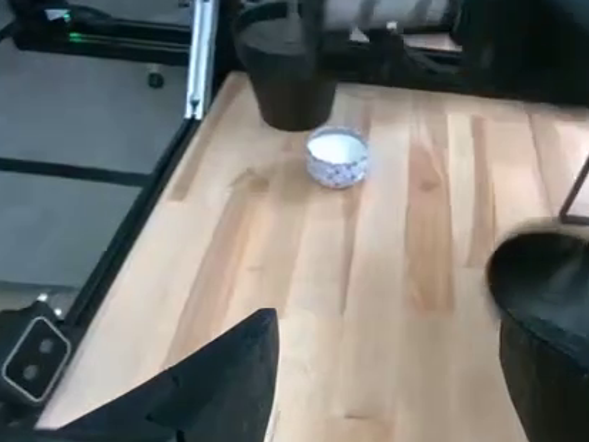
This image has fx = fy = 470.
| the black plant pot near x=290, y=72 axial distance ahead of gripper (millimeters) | 383 |
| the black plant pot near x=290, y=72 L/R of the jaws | left |
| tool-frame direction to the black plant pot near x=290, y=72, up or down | up |
